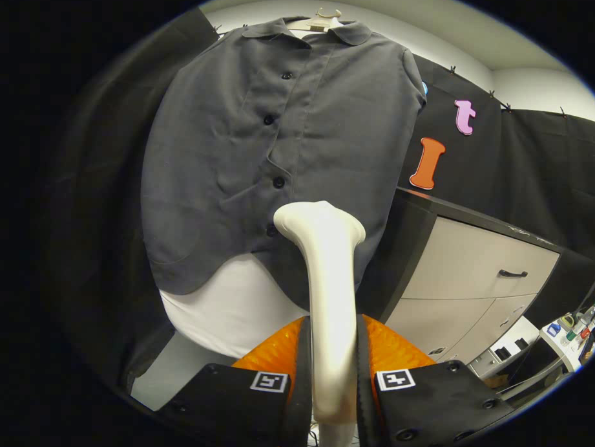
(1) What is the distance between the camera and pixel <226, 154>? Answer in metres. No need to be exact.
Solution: 0.29
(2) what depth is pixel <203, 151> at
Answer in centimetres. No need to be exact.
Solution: 29
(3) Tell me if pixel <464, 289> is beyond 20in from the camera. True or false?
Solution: False
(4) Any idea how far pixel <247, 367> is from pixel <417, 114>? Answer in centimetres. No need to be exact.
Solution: 40
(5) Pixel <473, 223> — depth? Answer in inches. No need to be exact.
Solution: 9
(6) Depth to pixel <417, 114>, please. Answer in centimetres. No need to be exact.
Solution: 26
